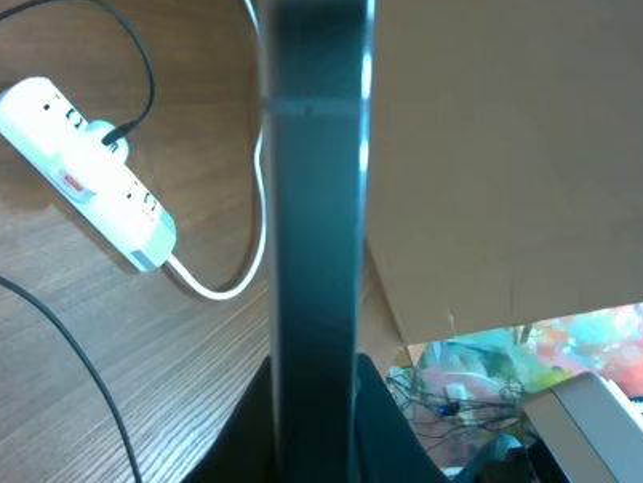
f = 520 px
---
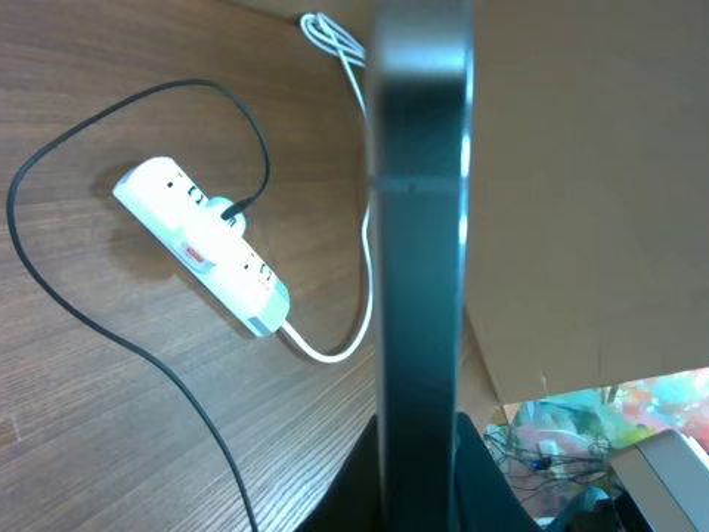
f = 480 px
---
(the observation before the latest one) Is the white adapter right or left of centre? left
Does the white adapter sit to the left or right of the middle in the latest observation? left
